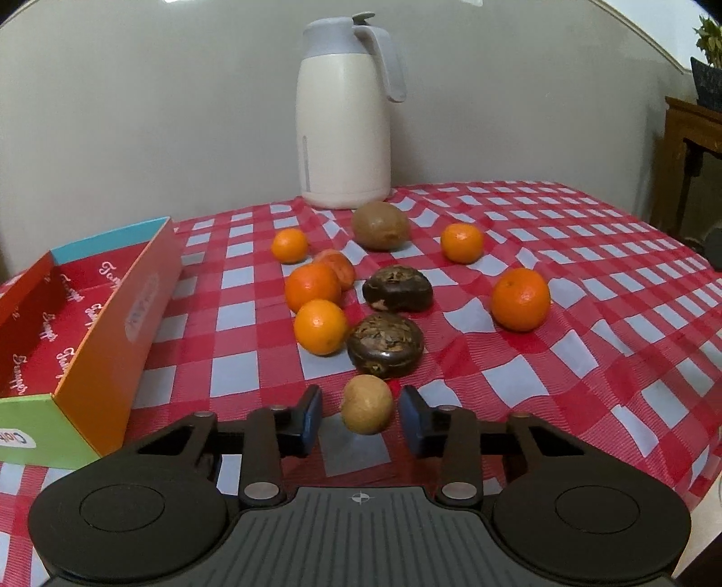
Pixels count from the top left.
What depth would a depth sensor at the camera report for the surface at (396, 334)?
(A) 34 cm
(B) 66 cm
(C) 129 cm
(D) 17 cm

(D) 17 cm

Which has the larger distance to the camera, the surface at (420, 95) or the surface at (73, 270)?
(A) the surface at (73, 270)
(B) the surface at (420, 95)

(B) the surface at (420, 95)

Work out how much farther the surface at (447, 183) lies from the camera than the surface at (268, 268) does.
(A) 24 cm
(B) 15 cm

(A) 24 cm

Of the surface at (138, 232) and the surface at (384, 424), which lies nearer to the camera?
(A) the surface at (138, 232)
(B) the surface at (384, 424)

(B) the surface at (384, 424)

How long would a straight line from the surface at (73, 270) to the surface at (138, 232) be?
(A) 6 cm
(B) 10 cm

(B) 10 cm

